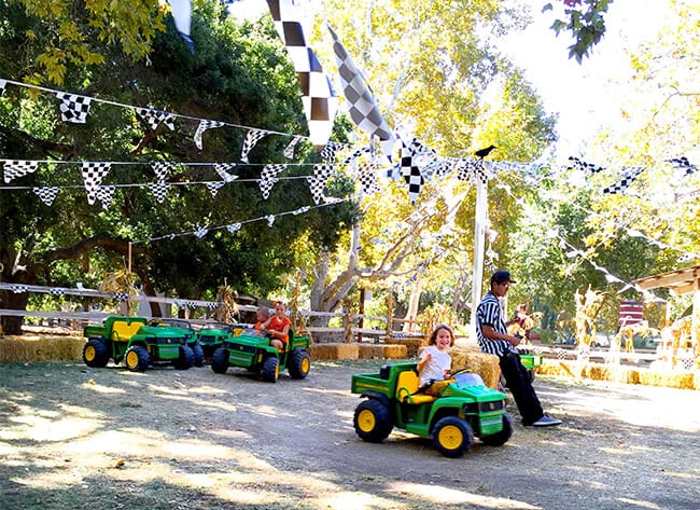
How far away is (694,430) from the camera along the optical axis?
894 cm

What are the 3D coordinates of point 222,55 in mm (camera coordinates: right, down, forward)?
(-2349, -3667, 14305)

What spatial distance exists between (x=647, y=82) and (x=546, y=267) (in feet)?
58.8

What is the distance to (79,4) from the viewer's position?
10.4 m

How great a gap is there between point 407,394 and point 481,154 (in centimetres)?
679

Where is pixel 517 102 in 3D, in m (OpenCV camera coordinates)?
(5.90, -5.35, 27.36)

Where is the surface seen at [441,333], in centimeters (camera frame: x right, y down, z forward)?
(82, 71, 701)

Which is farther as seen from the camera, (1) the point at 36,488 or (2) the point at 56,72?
(2) the point at 56,72

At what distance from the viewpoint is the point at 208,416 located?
7539 mm

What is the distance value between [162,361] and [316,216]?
251 inches

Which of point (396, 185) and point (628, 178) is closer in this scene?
point (628, 178)

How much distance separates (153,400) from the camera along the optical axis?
8.34 meters

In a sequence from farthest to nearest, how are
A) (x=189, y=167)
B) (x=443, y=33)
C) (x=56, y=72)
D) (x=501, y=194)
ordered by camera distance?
1. (x=501, y=194)
2. (x=443, y=33)
3. (x=189, y=167)
4. (x=56, y=72)

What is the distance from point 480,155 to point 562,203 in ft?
66.8

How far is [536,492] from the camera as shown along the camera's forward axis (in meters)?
5.19

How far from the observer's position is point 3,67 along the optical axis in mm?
11609

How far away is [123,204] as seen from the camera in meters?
19.5

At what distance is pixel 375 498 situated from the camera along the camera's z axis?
15.4 feet

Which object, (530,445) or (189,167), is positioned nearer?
(530,445)

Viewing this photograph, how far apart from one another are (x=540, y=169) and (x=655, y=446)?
810 cm

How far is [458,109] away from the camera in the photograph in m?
25.7

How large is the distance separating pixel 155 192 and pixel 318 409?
619 centimetres

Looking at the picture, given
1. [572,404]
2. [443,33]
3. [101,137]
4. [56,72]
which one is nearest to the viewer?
[56,72]
